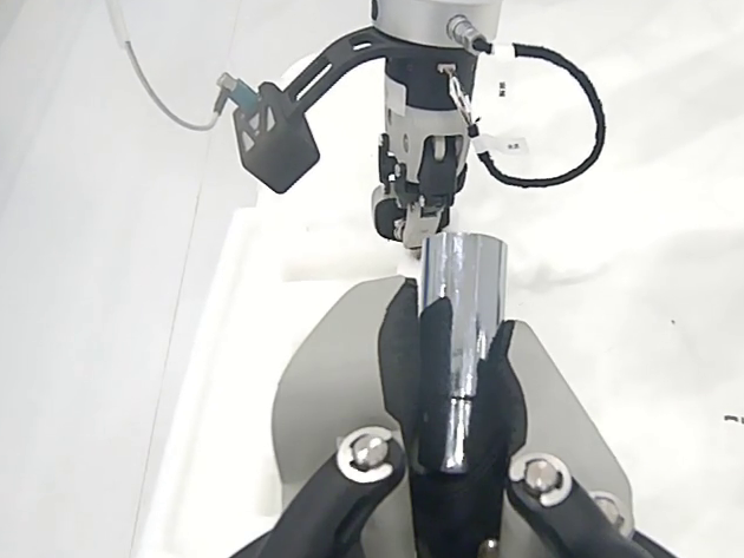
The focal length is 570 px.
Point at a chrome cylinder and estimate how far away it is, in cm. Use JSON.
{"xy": [461, 264], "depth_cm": 11.9}
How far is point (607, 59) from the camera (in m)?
0.526
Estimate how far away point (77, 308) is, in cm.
154.3
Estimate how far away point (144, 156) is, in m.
1.765
